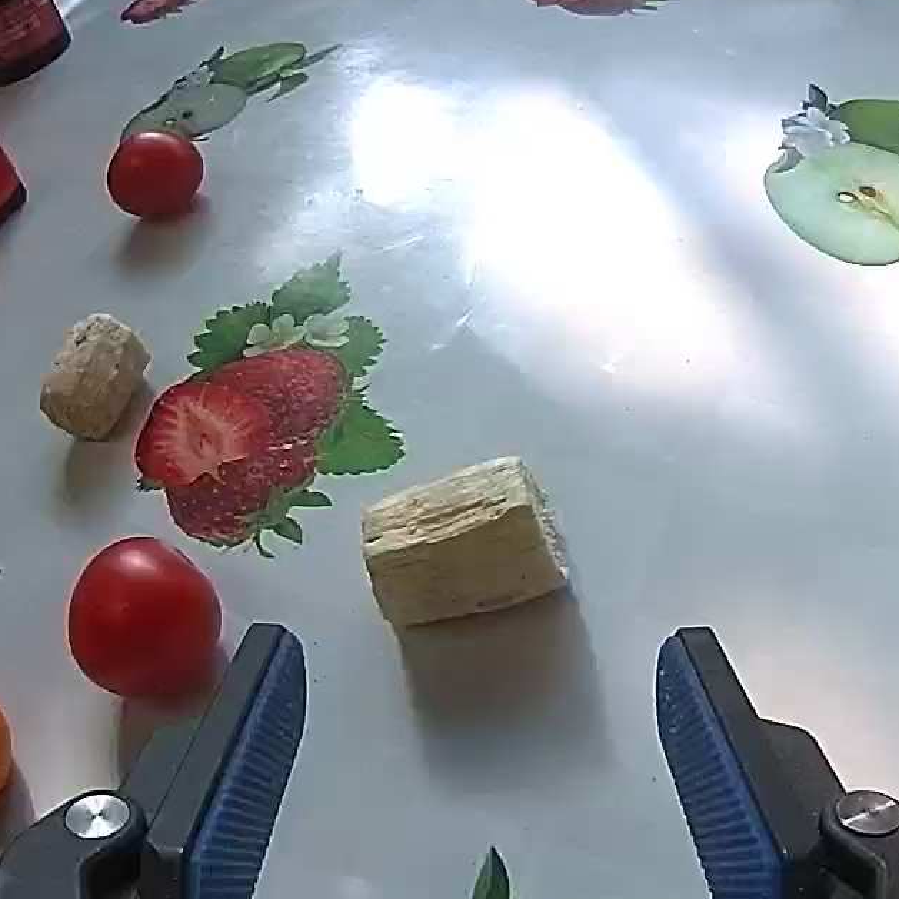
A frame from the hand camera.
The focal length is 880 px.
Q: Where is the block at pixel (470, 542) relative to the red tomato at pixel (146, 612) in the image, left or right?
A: right
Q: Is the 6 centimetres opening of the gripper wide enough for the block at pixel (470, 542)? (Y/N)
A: Y
